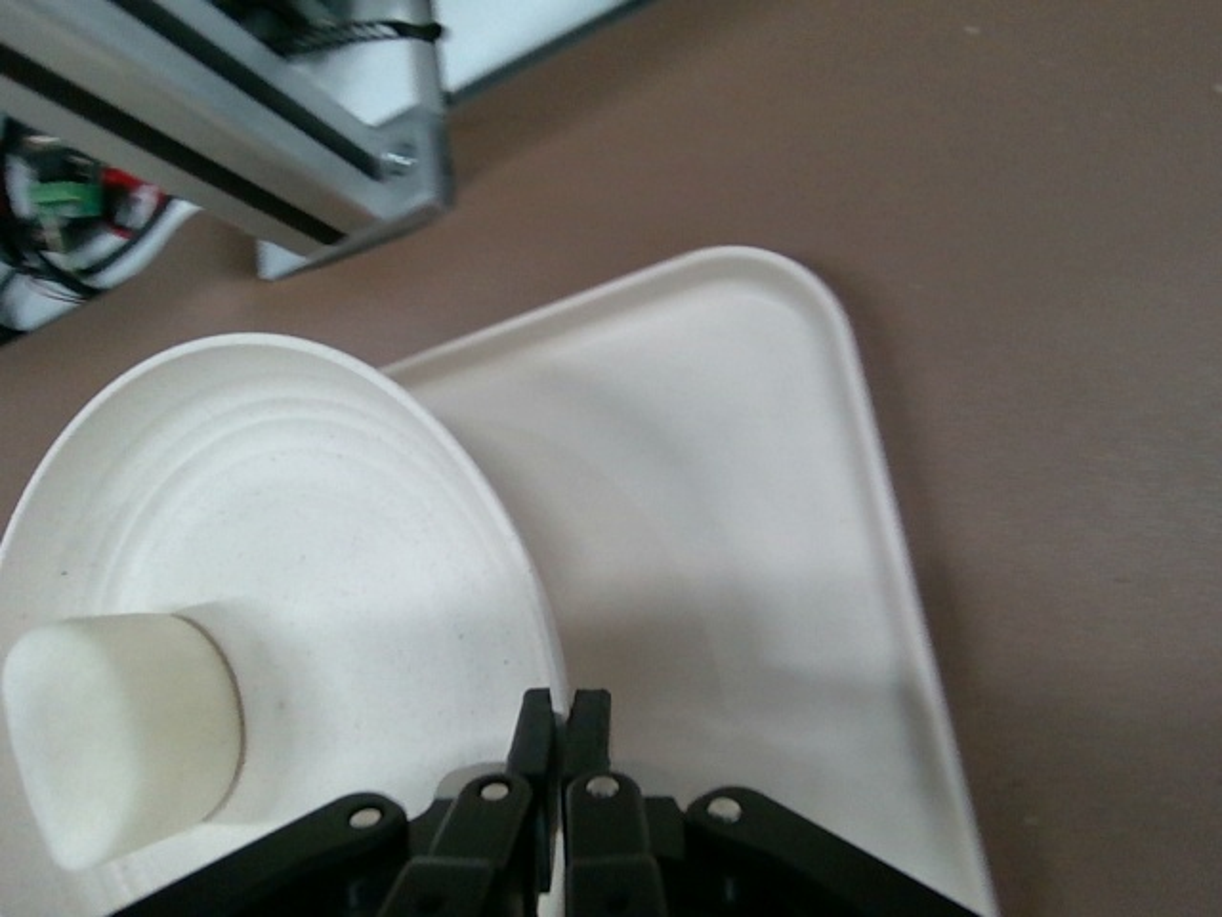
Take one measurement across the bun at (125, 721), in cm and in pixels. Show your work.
Physical size ≈ 5.3 cm
Endpoints: (91, 617), (164, 836)
Apparent size = sqrt((164 - 91)^2 + (836 - 617)^2) = 231 px
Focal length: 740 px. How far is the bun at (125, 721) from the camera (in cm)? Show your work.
Depth = focal length * physical size / apparent size = 740 * 5.3 / 231 = 17.0 cm
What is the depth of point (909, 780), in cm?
16.6
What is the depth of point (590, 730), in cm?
14.0
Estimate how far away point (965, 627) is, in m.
0.168
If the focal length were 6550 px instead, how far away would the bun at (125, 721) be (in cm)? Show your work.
Depth = focal length * physical size / apparent size = 6550 * 5.3 / 231 = 150.3 cm
